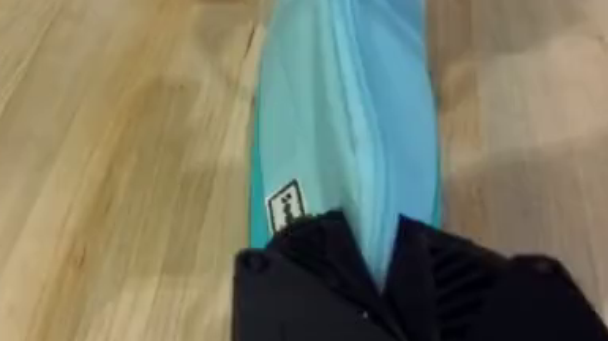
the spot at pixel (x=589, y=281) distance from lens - 277 millimetres
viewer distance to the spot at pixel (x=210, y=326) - 253 millimetres
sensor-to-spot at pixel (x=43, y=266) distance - 266 millimetres
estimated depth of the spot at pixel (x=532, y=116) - 336 millimetres
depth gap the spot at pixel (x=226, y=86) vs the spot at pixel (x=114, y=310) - 88 millimetres
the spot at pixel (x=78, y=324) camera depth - 249 millimetres
